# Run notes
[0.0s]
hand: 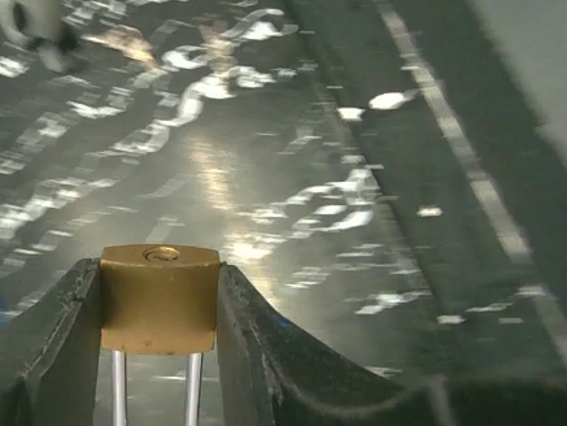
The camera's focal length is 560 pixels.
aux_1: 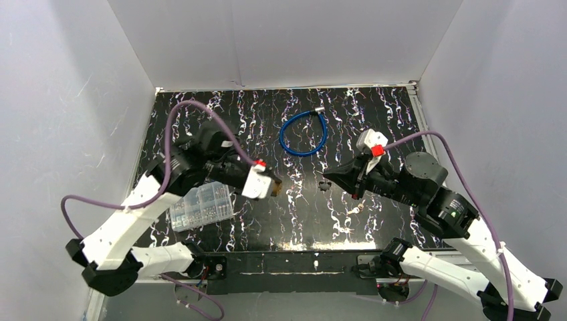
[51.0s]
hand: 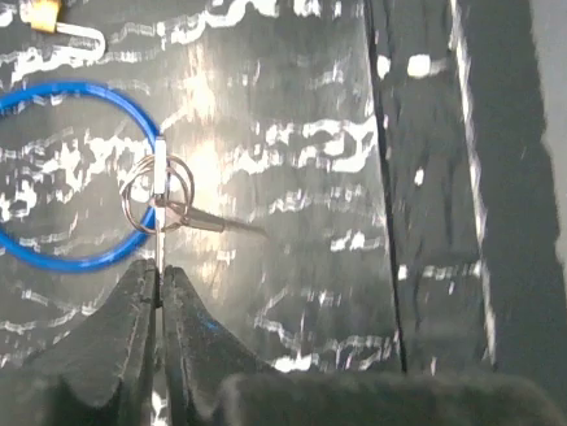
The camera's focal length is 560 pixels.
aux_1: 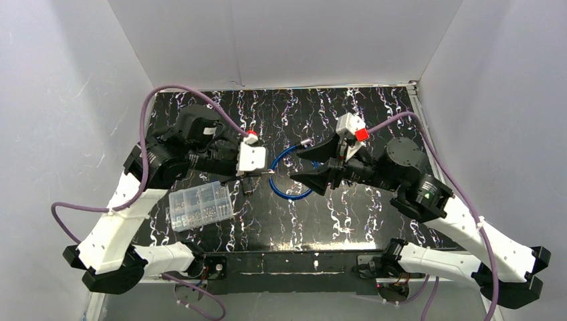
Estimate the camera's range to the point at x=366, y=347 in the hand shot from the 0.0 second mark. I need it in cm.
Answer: 43.2 centimeters
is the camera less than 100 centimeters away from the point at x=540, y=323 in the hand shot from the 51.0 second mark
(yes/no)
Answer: Yes
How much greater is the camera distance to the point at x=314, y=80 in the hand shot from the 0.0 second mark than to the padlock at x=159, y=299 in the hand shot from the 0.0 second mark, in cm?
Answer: 33.4 centimeters
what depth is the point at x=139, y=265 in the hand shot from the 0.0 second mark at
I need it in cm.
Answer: 13.1 centimeters
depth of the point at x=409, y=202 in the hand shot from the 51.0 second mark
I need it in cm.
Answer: 48.0 centimeters
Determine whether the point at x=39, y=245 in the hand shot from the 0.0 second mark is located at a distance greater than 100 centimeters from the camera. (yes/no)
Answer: No
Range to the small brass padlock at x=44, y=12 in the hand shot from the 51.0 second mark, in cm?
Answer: 49.5 centimeters
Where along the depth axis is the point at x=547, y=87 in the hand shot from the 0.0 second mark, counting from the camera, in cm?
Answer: 43.8 centimeters
